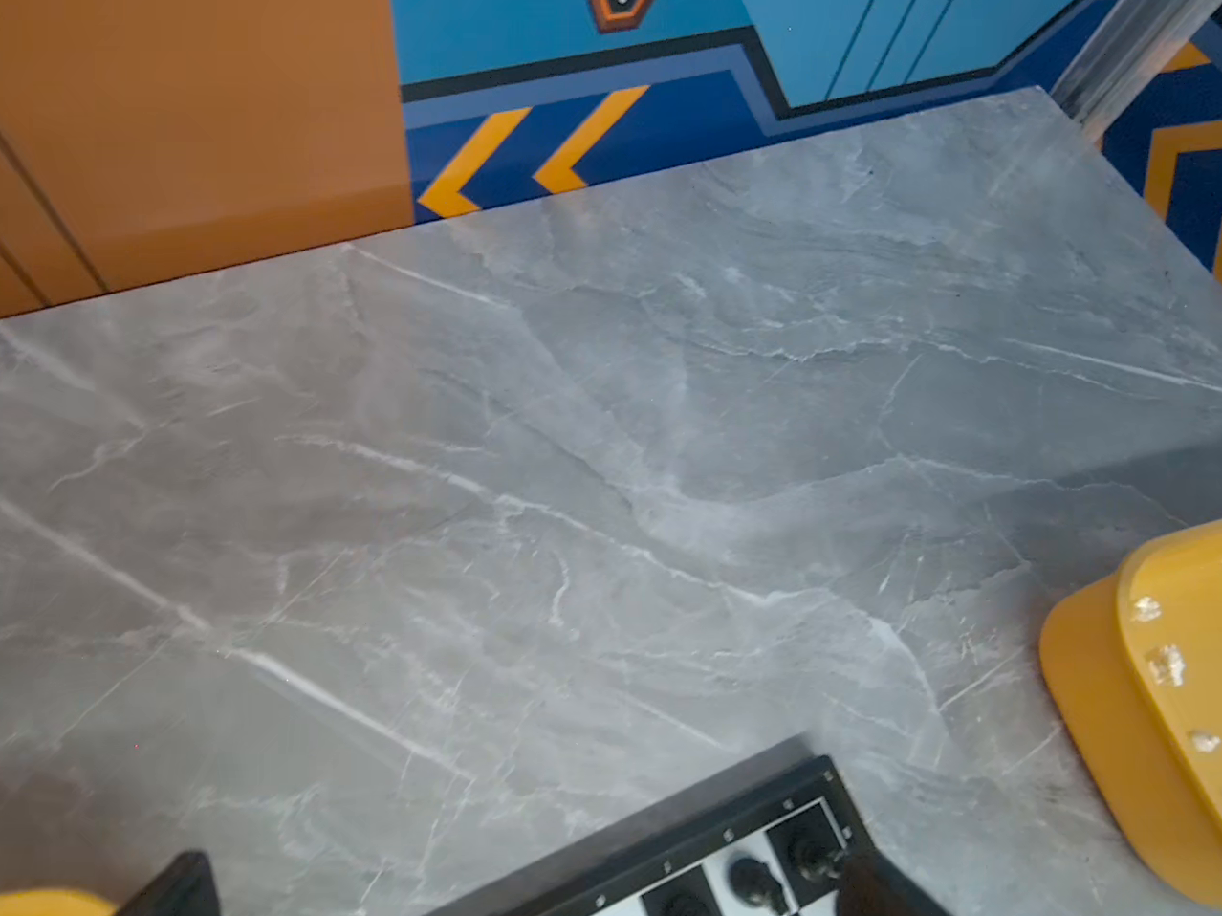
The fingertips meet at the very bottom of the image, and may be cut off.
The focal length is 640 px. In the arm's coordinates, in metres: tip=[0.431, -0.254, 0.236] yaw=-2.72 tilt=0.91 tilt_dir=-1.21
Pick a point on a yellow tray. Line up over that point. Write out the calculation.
Yellow tray: pixel (1200, 793)
Where the gripper would land: (485, 864)
Error right in the image ≈ 0.290 m
Error up in the image ≈ 0.024 m
Image right, in the arm's axes = (cos(yaw), sin(yaw)) = (cos(-2.72), sin(-2.72)) = (-0.912, -0.409)
Image up, in the arm's axes = (-sin(yaw), cos(yaw)) = (0.409, -0.912)
Move = error right × image right + error up × image up = 0.290 × (-0.912, -0.409) + 0.024 × (0.409, -0.912) = (-0.255, -0.140) m
Goal = tip + move = (0.431, -0.254) + (-0.255, -0.140) = (0.176, -0.394) m
Distance to move = √((-0.255)² + (-0.140)²) = 0.291 m
Lined up to begin with (within 0.02 m)? 0.291 ≥ 0.02, so no
